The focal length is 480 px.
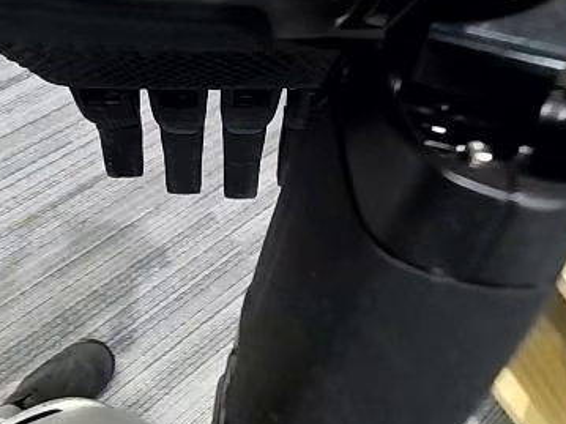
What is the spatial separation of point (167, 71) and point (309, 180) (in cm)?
3.1

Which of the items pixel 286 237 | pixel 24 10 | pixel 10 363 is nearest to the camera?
pixel 24 10

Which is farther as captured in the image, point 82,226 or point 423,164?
point 82,226

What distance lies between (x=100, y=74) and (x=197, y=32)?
30 millimetres

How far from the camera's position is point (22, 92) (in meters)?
0.545

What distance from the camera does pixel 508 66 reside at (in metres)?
0.063

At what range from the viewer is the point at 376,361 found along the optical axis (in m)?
0.074

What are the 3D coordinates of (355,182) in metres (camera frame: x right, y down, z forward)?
(0.009, -0.004, 0.065)

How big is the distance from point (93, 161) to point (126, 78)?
0.528m

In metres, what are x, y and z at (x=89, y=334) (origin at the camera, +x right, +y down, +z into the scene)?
(-0.224, 0.142, 0.541)

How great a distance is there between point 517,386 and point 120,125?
693mm

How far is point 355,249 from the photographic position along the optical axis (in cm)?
6.7

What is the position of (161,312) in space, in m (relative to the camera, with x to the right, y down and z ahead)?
(-0.148, 0.122, 0.578)

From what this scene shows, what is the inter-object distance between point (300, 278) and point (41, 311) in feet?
1.766

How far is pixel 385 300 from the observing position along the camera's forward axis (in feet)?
0.224

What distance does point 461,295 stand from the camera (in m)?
0.065

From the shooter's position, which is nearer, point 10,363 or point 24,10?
point 24,10

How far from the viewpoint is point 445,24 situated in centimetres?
6.1

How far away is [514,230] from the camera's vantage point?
6.0cm

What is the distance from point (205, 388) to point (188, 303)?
101 millimetres

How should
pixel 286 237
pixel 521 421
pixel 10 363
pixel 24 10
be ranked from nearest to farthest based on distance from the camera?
pixel 24 10 → pixel 286 237 → pixel 10 363 → pixel 521 421

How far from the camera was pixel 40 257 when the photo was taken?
20.91 inches

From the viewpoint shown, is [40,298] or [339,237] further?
[40,298]
